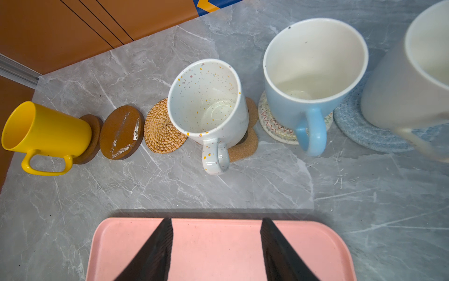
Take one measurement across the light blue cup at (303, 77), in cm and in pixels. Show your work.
Real span ≈ 7.6 cm
Opposite edges: (264, 56), (343, 98)
Apparent span = √((343 - 264)² + (98 - 56)²) = 89 px
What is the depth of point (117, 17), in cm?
38.7
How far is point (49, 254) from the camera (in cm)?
31.1
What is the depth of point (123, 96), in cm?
36.9
